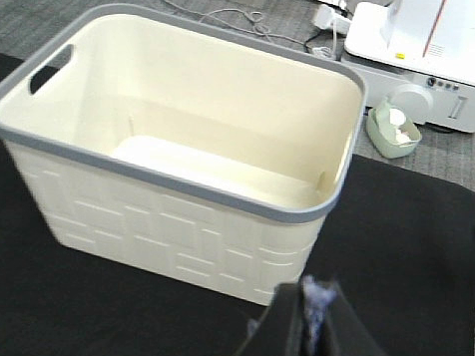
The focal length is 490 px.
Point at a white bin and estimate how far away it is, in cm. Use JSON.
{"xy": [184, 152], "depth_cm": 75.7}
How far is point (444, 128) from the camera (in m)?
2.045
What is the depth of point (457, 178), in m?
1.875
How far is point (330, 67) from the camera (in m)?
0.612
